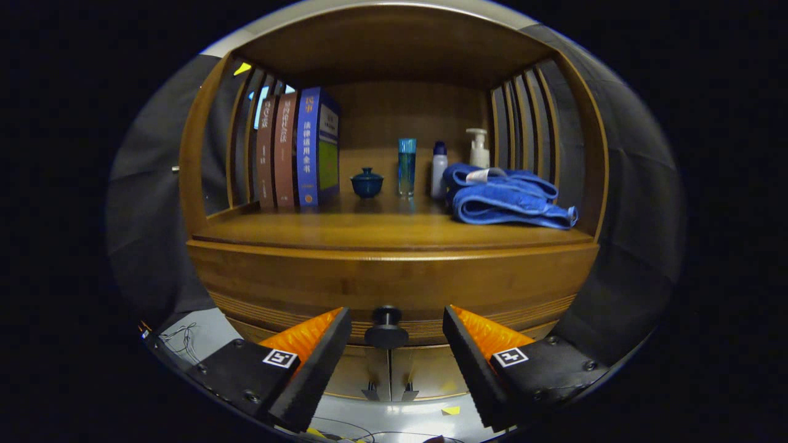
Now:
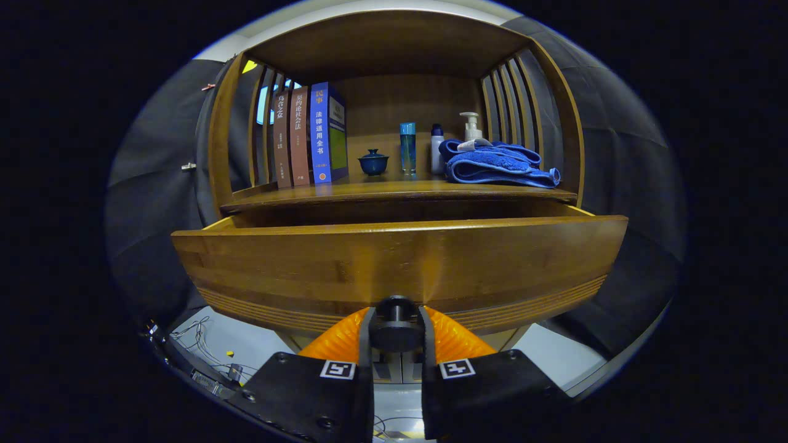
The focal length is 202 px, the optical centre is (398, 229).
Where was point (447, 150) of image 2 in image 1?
[454, 180]
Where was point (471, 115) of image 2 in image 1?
[479, 133]
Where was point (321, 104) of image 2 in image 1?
[310, 114]
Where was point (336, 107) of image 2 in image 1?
[328, 117]
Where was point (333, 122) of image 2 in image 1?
[323, 134]
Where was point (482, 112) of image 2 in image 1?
[490, 128]
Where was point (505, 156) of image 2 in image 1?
[521, 192]
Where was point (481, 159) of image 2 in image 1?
[494, 195]
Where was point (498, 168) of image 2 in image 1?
[513, 207]
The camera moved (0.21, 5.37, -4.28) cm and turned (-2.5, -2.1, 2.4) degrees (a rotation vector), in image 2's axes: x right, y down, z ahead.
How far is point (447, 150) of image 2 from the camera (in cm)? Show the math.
Same point in image 1: (454, 180)
Lens distortion: too large to triangulate
Estimated depth ≈ 29.7 cm
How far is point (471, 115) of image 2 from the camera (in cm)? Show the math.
Same point in image 1: (479, 133)
Lens distortion: too large to triangulate
Estimated depth ≈ 40.5 cm
